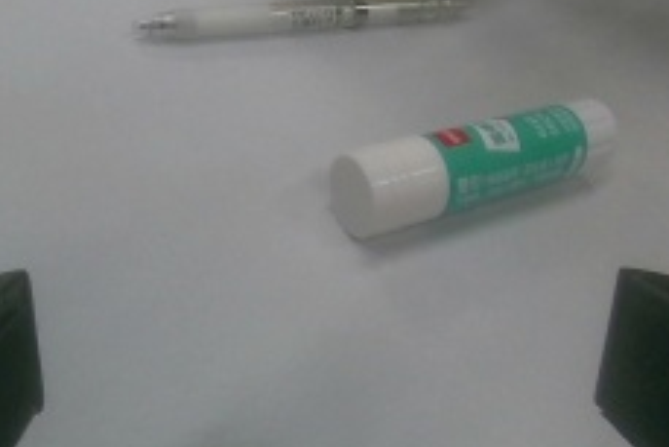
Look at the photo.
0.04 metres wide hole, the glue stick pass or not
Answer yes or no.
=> yes
